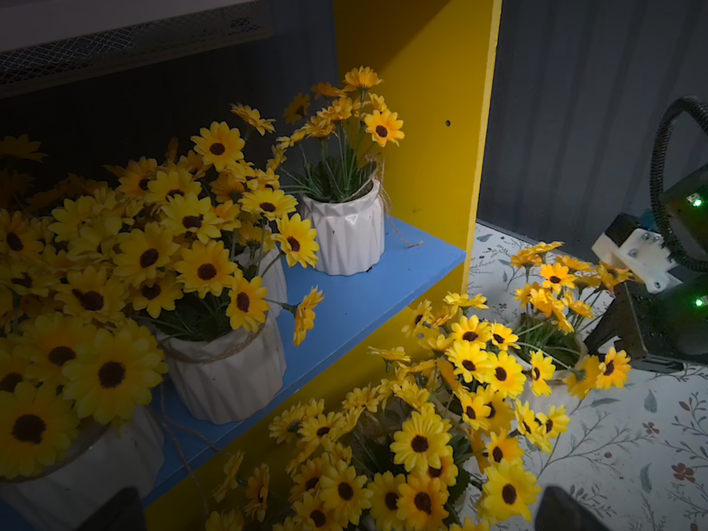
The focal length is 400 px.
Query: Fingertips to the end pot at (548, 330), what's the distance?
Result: 36.9 centimeters
